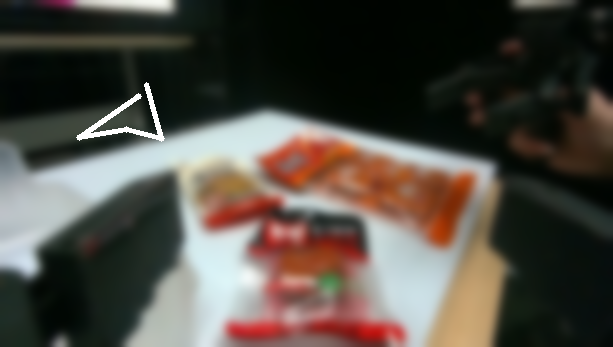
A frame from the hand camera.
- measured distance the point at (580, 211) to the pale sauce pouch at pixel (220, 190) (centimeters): 33.6
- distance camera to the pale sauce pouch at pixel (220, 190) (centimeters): 36.3
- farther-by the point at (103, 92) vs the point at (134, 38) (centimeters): 70.3
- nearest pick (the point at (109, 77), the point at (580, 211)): point at (580, 211)
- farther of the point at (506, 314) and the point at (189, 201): point at (189, 201)
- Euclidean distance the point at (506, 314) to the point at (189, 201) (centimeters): 34.3
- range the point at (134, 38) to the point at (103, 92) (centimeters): 90.6
